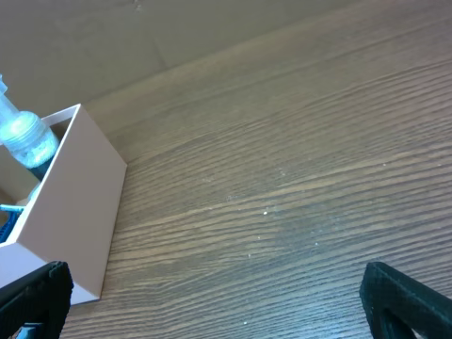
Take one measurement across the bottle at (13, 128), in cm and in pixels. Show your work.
Real size ≈ 4.0 cm
Edges: (1, 140), (31, 112)
Apparent size = √((31 − 1)² + (140 − 112)²) = 41 px
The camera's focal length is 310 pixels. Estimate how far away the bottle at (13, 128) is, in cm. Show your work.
Distance = focal length × real size ÷ apparent size = 310 × 4.0 ÷ 41 = 30.2 cm
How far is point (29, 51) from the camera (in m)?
0.55
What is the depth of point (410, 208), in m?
0.24
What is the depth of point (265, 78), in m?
0.45
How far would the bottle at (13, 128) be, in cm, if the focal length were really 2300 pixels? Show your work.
Distance = focal length × real size ÷ apparent size = 2300 × 4.0 ÷ 41 = 224.4 cm
